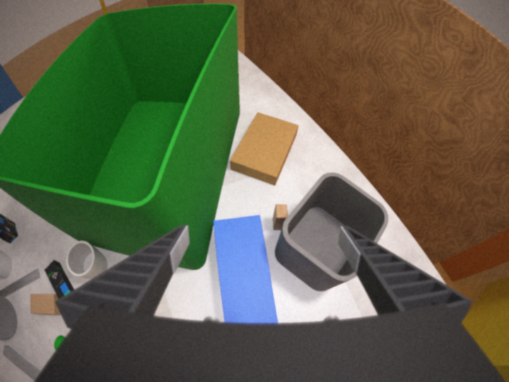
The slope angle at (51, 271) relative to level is 0°.
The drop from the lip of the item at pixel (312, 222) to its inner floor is 10.5 cm.
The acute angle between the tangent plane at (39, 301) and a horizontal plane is 0°.
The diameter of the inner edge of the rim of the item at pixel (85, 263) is 5.1 cm.
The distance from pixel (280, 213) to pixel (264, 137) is 16.6 cm.
